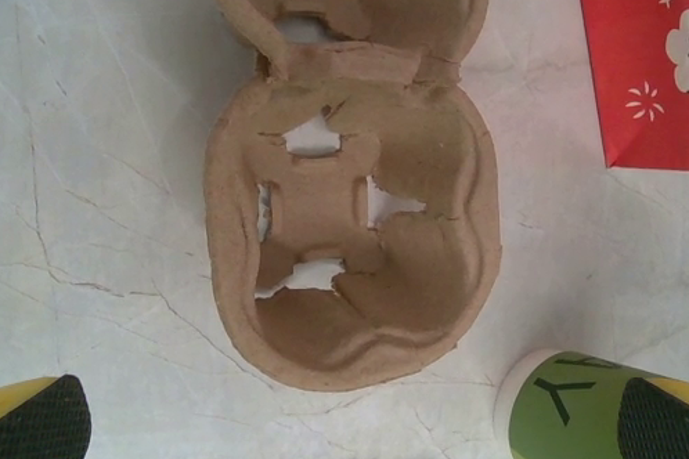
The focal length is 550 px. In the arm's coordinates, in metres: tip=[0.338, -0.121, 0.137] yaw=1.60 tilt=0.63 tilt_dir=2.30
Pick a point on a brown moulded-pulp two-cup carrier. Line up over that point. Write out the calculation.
Brown moulded-pulp two-cup carrier: at (343, 228)
Where the gripper would land: (229, 312)
Error right in the picture ≈ 0.061 m
Error up in the picture ≈ 0.016 m
Picture right, in the arm's axes = (cos(yaw), sin(yaw)) = (cos(1.60), sin(1.60)) = (-0.029, 1.000)
Picture up, in the arm's axes = (-sin(yaw), cos(yaw)) = (-1.000, -0.029)
Move = error right · picture right + error up · picture up = 0.061 · (-0.029, 1.000) + 0.016 · (-1.000, -0.029) = (-0.018, 0.061) m
New position = tip + move = (0.338, -0.121) + (-0.018, 0.061) = (0.320, -0.060) m
Length of the move = √((-0.018)² + 0.061²) = 0.064 m
Lined up before moving (within 0.02 m)? 0.064 ≥ 0.02, so no
